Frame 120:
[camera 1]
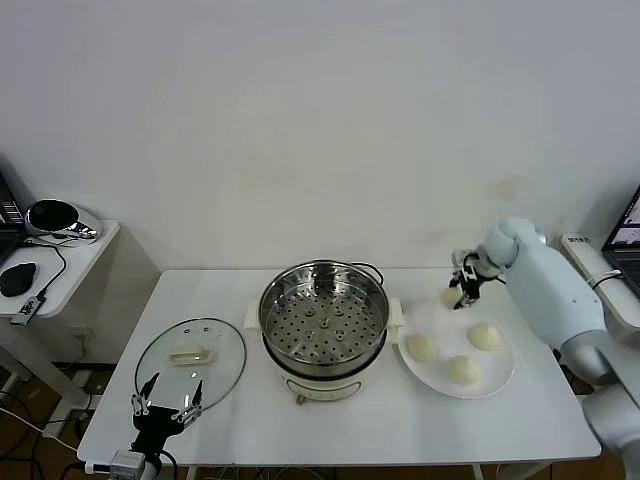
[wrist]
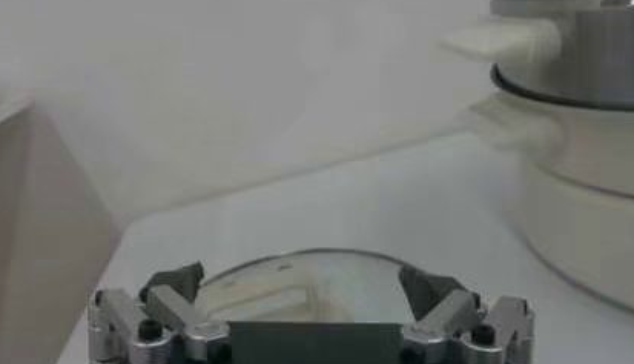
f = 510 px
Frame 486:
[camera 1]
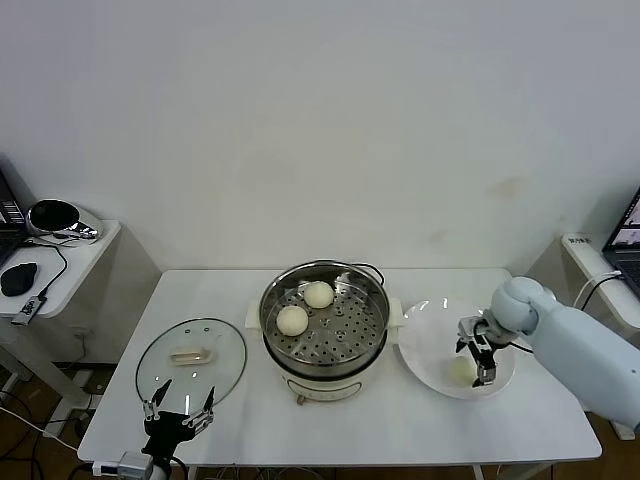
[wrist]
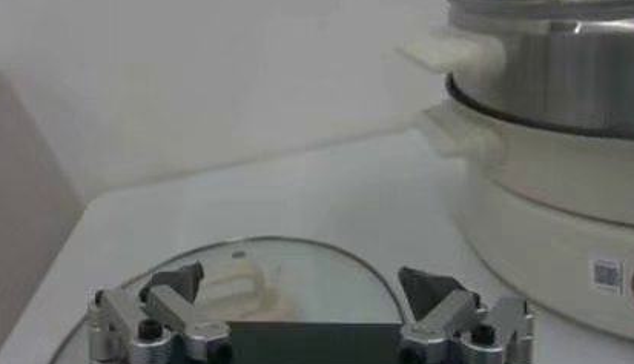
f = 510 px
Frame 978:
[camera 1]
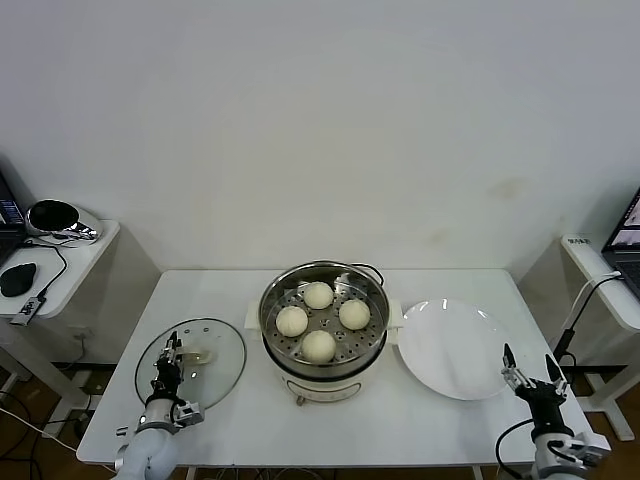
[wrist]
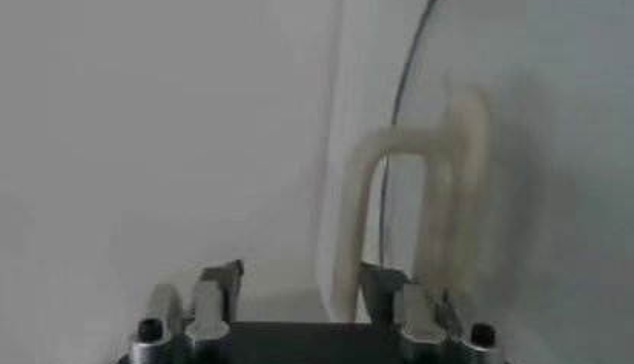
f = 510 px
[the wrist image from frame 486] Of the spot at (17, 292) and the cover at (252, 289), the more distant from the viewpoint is the spot at (17, 292).
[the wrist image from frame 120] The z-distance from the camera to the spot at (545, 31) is 11.6 inches.
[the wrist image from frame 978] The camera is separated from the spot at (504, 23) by 8.0 inches.
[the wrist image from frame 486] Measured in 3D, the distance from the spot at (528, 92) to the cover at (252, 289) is 8.9 inches.
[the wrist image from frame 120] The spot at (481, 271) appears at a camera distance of 16.7 inches.
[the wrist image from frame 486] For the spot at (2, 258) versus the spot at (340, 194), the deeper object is the spot at (2, 258).
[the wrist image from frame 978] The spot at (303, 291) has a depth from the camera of 23.8 inches.
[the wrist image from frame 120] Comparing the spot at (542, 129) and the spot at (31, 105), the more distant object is the spot at (31, 105).
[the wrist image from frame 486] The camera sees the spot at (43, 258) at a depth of 29.3 inches.
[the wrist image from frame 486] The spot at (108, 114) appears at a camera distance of 25.9 inches.
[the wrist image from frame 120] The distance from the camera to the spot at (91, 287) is 29.6 inches.
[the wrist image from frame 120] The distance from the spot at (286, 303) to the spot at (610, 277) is 8.3 inches.
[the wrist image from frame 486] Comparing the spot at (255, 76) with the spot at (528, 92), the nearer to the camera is the spot at (528, 92).
